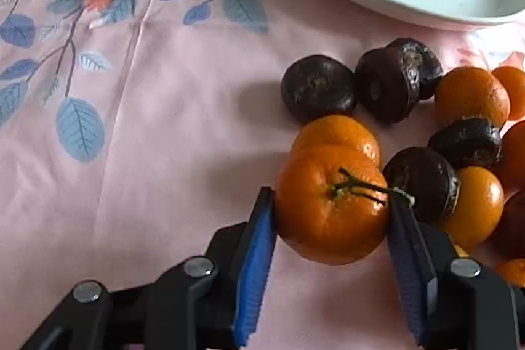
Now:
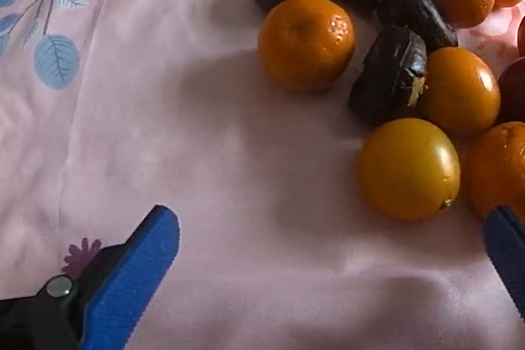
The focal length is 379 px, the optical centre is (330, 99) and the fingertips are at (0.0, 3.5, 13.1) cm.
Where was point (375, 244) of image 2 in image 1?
[381, 345]
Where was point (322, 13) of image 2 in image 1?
[352, 142]
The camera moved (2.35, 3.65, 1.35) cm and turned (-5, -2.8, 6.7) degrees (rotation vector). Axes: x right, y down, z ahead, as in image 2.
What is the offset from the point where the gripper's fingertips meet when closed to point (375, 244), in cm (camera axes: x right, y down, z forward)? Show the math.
In image 1: (381, 345)
Lens distortion: too large to triangulate
Depth by eye ≈ 13.1 cm
Right of the camera ≈ 1.7 cm
Down from the camera ≈ 5.3 cm
Offset = (right, down, depth) - fingertips = (1.7, 5.3, 13.1) - (0.0, 3.5, 13.1) = (1.7, 1.8, 0.0) cm
If I closed now, would that point be between the fingertips? maybe
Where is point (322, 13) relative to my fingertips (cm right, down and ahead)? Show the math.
In image 1: (352, 142)
Lens distortion: small
Corrected for the turn = (352, 142) rotated by (5, 2.8, -6.7) degrees = (373, 105)
Shift in y = 105 - 13 = 92 px
Pixels from centre = 105 - 99 = 6 px
Depth = (focal length * move down - pixels from centre * move ahead) / shift = (379 * 3.65 - 6 * 1.35) / 92 = (1383.35 - 8.1) / 92 = 1375.25 / 92 = 14.9 cm
Right of the camera = (x - centre x) * depth / focal length = (322 - 330) * 14.9 / 379 = -0.3 cm
Down from the camera = (y - centre y) * depth / focal length = (13 - 99) * 14.9 / 379 = -3.4 cm
Offset = (right, down, depth) - fingertips = (-0.3, -3.4, 14.9) - (0.0, 3.5, 13.1) = (-0.3, -6.9, 1.8) cm
If I closed now, would that point be between the fingertips? no
